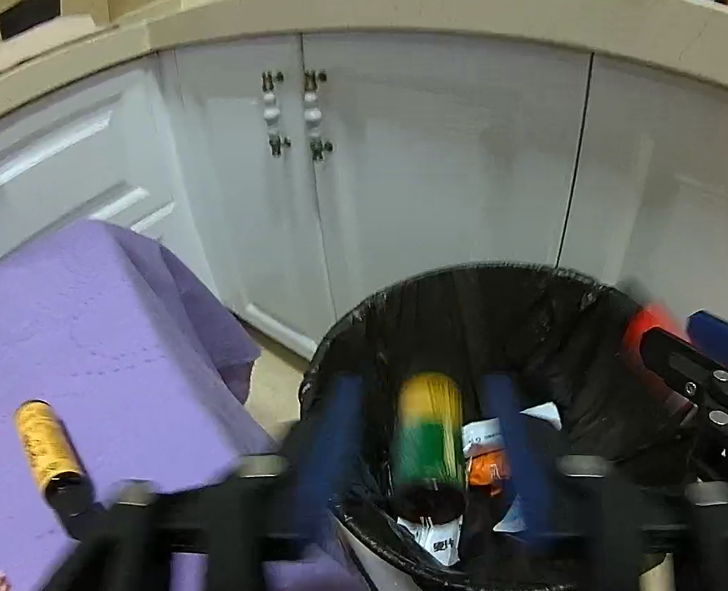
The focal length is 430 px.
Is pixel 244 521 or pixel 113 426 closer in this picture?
pixel 244 521

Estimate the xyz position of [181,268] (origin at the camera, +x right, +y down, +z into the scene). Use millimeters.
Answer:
(-216, -30, 477)

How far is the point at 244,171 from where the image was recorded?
0.67 metres

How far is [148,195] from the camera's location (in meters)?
0.78

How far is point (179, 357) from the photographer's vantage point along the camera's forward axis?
0.22 m

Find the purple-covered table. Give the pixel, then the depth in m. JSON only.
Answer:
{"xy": [73, 330], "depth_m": 0.228}

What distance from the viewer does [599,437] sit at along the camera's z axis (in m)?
0.33

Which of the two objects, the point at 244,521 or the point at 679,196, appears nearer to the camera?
the point at 244,521

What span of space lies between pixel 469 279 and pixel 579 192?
13.8 cm

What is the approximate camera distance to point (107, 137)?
0.66 meters

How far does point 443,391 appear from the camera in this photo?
368 millimetres

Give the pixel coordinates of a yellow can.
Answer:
(48, 446)

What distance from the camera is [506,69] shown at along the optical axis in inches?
13.24

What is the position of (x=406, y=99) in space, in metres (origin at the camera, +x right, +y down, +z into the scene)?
(0.041, -0.207, 0.421)

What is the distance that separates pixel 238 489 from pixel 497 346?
0.34 meters

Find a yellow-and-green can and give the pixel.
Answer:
(428,432)

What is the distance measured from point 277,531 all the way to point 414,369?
308mm

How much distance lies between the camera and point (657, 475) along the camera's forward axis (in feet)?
0.74

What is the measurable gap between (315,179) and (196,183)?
356 mm
